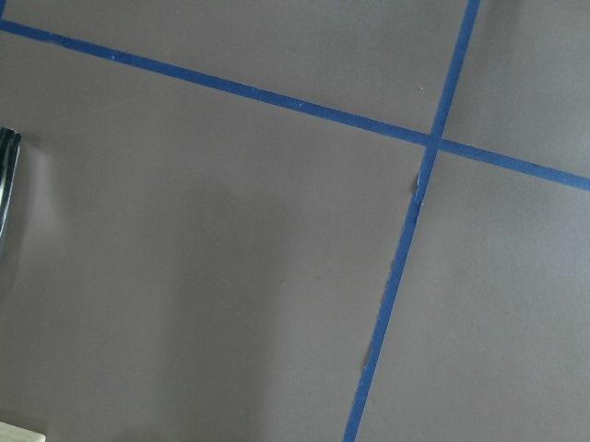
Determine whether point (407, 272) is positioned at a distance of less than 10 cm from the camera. No.
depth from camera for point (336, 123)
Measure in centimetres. 36.6 cm.
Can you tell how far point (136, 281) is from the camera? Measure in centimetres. 37.1 cm.
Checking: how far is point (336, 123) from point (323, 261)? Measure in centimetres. 11.8 cm.
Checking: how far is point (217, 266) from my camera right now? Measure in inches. 14.5 in.
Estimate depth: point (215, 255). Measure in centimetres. 36.9 cm.
